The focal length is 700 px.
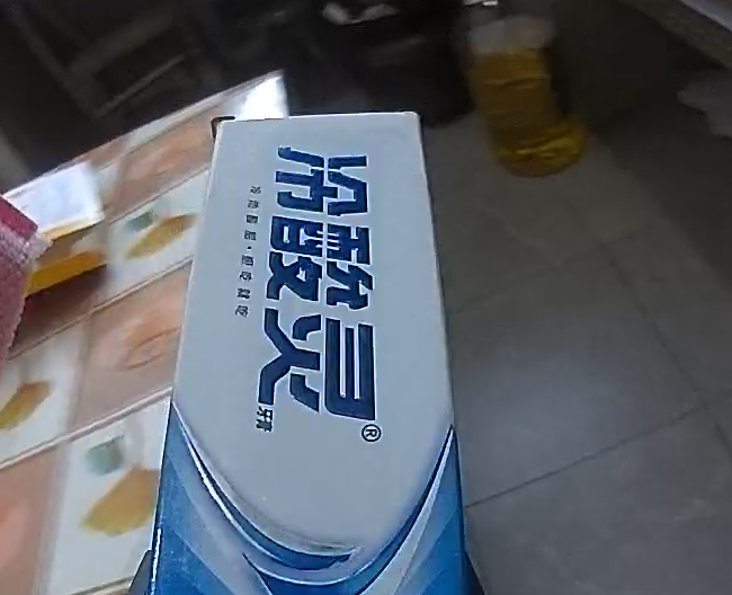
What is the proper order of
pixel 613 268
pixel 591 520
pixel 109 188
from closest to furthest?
pixel 109 188
pixel 591 520
pixel 613 268

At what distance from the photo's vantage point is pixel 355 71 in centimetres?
122.9

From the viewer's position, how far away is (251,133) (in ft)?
0.475

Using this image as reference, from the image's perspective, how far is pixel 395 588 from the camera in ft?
0.279

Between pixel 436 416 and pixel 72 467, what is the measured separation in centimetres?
25.9

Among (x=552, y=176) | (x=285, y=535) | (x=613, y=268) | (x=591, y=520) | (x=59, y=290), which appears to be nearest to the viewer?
(x=285, y=535)

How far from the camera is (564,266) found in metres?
0.915

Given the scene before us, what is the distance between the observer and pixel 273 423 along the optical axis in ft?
0.336

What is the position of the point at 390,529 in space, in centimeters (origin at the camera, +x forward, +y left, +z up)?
(9.1, -0.4, -3.1)

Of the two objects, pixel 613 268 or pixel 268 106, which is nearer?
pixel 268 106

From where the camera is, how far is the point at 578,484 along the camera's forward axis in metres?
0.693

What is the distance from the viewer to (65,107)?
1484 millimetres

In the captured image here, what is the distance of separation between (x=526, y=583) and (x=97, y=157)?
22.66 inches

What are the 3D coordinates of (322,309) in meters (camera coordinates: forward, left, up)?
(0.116, 0.007, -0.002)

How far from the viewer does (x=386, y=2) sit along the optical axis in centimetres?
114.0

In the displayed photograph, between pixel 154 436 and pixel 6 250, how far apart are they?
153 mm

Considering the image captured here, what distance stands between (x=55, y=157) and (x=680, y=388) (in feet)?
4.114

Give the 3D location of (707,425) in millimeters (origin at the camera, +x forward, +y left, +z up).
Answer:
(677, -372, -125)

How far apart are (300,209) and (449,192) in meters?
1.013

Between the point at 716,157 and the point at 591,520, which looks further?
the point at 716,157

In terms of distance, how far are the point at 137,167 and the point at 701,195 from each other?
0.763m

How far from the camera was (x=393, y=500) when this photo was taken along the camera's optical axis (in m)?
0.093

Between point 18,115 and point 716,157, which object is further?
point 18,115
